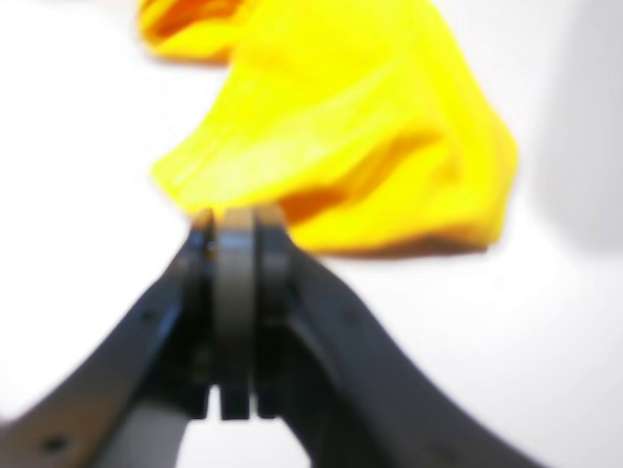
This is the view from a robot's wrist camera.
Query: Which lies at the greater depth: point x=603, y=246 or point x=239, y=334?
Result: Point x=603, y=246.
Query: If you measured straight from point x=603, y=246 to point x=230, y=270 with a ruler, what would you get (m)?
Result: 0.217 meters.
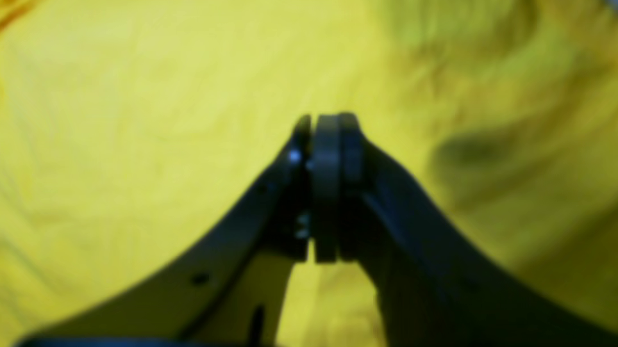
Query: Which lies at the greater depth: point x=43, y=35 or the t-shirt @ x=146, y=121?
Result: Point x=43, y=35.
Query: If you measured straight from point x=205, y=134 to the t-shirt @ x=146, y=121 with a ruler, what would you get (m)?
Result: 0.061 meters.
